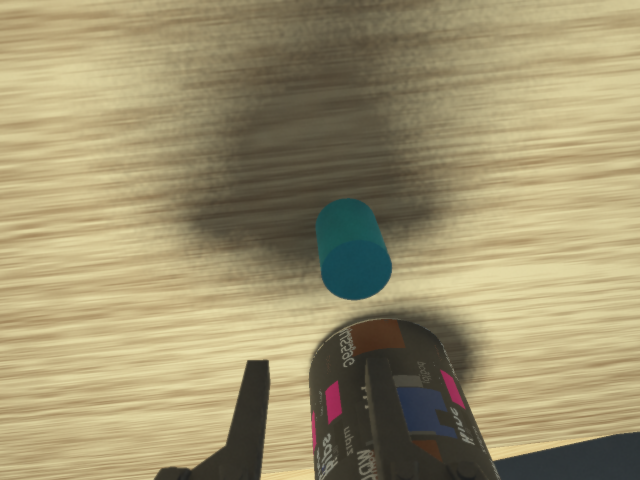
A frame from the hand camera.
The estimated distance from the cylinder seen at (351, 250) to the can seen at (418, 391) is 6.7 centimeters.
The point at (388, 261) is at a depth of 18.1 centimeters.
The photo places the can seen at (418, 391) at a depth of 19.6 centimeters.
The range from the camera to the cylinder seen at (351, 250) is 17.8 centimeters.
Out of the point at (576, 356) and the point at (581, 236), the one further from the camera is the point at (576, 356).
